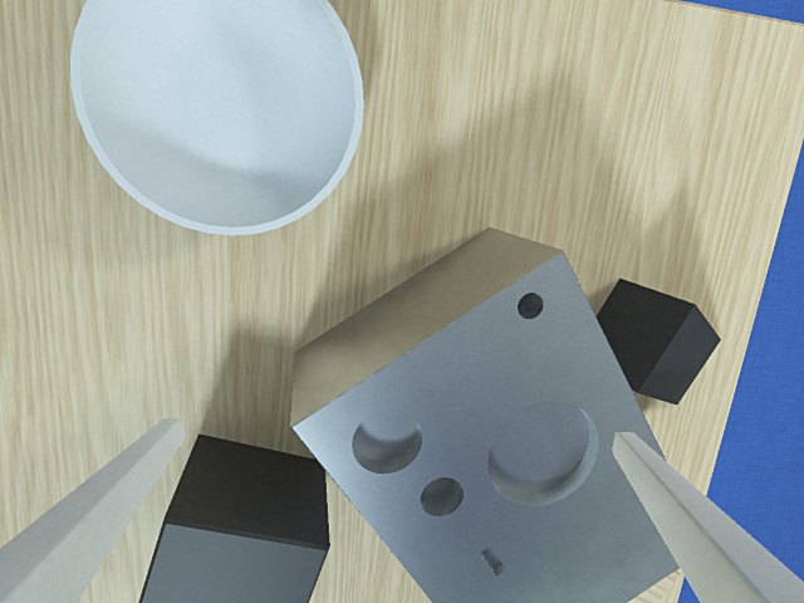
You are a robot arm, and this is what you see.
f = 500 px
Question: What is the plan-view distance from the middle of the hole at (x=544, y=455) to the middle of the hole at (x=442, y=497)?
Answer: 4 cm

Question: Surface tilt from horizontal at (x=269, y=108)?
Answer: 0°

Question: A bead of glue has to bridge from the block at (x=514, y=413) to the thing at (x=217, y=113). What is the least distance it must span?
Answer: 5 cm

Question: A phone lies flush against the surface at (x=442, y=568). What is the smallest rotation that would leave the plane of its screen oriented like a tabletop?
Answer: 0°

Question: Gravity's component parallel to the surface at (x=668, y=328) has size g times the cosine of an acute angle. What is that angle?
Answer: 1°

